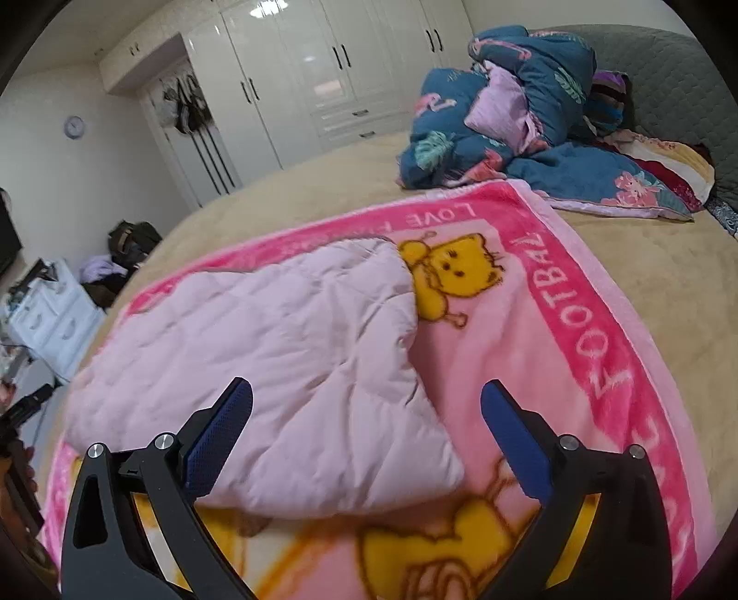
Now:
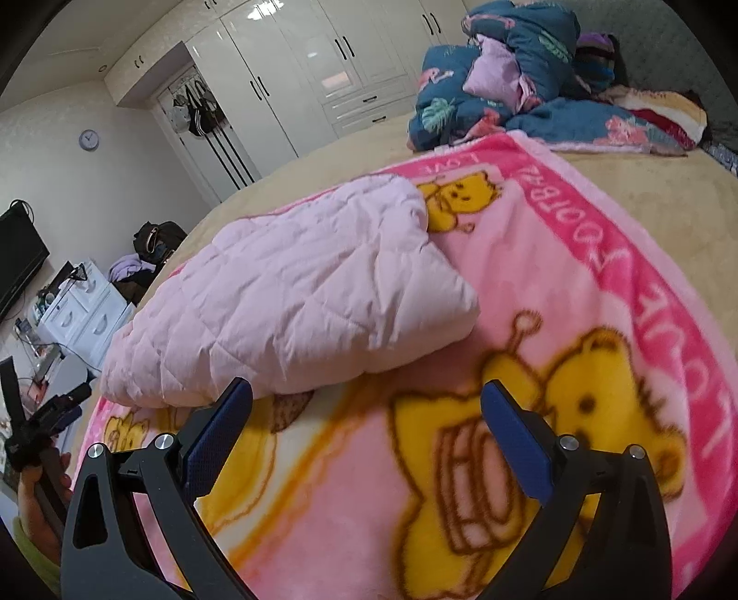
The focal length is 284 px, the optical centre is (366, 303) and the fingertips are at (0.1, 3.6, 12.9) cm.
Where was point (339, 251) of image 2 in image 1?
[309, 379]
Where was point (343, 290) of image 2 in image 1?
[312, 447]
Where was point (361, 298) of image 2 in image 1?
[332, 465]
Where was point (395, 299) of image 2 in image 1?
[371, 472]
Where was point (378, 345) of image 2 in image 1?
[350, 509]
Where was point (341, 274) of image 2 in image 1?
[309, 420]
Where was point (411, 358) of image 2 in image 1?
[384, 511]
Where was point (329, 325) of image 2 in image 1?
[296, 486]
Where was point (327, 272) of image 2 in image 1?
[292, 411]
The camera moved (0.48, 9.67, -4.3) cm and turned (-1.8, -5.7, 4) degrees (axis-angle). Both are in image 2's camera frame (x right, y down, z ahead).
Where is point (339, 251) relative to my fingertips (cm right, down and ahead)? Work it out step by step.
In image 1: (309, 379)
Lens distortion: small
Corrected for the turn = (309, 379) rotated by (1.8, 5.7, -4) degrees = (343, 371)
Shift in y = 371 - 251 = 120 px
Pixels from centre = 371 - 303 = 68 px
Depth = (focal length * move down - pixels from centre * move ahead) / shift = (284 * 9.67 - 68 * (-4.3)) / 120 = (2746.28 - (-292.4)) / 120 = 3038.68 / 120 = 25.3 cm
Right of the camera = (x - centre x) * depth / focal length = (339 - 366) * 25.3 / 284 = -2.4 cm
Down from the camera = (y - centre y) * depth / focal length = (251 - 303) * 25.3 / 284 = -4.6 cm
Offset = (right, down, depth) - fingertips = (-2.4, -4.6, 25.3) - (0.1, 3.6, 12.9) = (-2.5, -8.2, 12.4) cm
Would closing now pinch that exact spot? no
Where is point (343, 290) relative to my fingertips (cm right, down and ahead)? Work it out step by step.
In image 1: (312, 447)
Lens distortion: too large to triangulate
Depth by eye ≈ 20.8 cm
Right of the camera = (x - centre x) * depth / focal length = (343 - 366) * 20.8 / 284 = -1.7 cm
Down from the camera = (y - centre y) * depth / focal length = (290 - 303) * 20.8 / 284 = -1.0 cm
Offset = (right, down, depth) - fingertips = (-1.7, -1.0, 20.8) - (0.1, 3.6, 12.9) = (-1.8, -4.6, 7.9) cm
Would closing now pinch that exact spot? no
